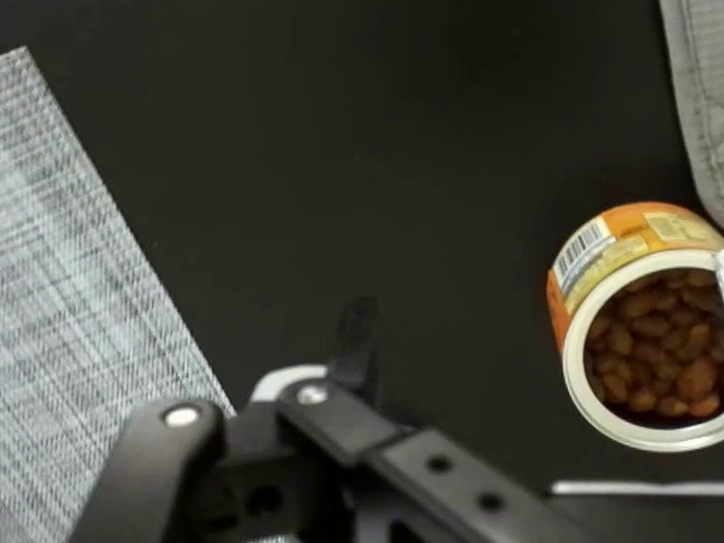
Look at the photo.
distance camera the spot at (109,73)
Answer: ~12.2 in
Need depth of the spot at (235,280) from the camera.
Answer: ~13.4 in
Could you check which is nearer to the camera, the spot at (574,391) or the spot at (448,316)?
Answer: the spot at (574,391)
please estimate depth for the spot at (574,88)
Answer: ~11.3 in
